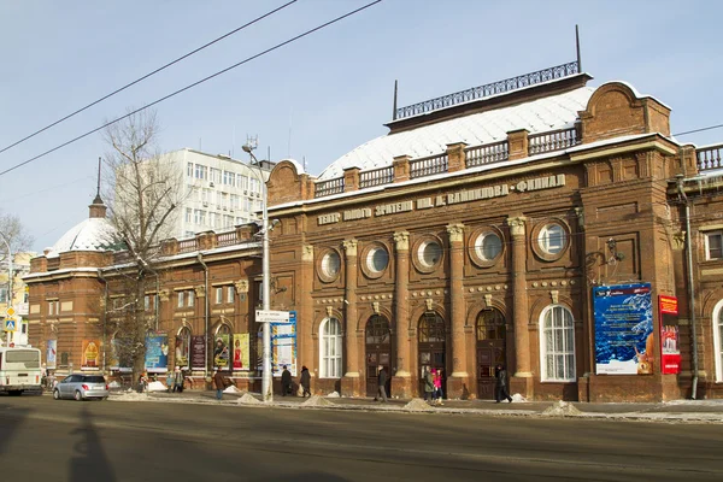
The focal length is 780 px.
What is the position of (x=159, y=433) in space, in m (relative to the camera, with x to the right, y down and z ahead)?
(-4.96, 4.72, 19.22)

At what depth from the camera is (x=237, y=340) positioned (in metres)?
42.9

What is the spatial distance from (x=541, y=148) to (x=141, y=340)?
25215mm

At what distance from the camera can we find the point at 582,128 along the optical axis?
97.9 ft

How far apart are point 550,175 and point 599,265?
13.6 feet

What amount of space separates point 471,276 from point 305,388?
393 inches

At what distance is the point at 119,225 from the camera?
45.0 metres

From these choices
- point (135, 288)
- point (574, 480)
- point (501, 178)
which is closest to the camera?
point (574, 480)

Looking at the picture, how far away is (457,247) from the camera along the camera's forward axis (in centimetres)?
3316

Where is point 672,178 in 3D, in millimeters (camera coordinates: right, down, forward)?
(11298, -2251, 28391)

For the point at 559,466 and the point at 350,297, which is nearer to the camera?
the point at 559,466

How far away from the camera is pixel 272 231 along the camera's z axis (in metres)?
41.0

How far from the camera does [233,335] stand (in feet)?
143

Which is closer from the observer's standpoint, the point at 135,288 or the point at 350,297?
the point at 350,297

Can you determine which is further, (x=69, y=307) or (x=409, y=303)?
(x=69, y=307)

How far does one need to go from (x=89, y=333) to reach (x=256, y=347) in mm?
18213

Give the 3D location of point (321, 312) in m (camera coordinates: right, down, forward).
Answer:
(-2.00, 3.54, 38.69)

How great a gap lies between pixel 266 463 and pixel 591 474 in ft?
17.8

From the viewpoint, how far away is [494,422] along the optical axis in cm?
2250

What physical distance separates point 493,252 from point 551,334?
168 inches

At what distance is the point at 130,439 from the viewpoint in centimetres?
1773

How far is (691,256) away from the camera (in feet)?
92.5

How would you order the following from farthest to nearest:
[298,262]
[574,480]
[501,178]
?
[298,262], [501,178], [574,480]
